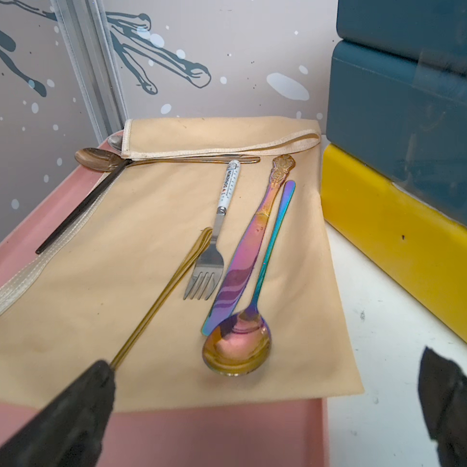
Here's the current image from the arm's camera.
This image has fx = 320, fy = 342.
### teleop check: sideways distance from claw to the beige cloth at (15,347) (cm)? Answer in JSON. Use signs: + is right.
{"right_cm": -15.9}

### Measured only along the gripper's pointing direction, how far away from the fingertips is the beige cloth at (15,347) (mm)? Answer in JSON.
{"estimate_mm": 77}

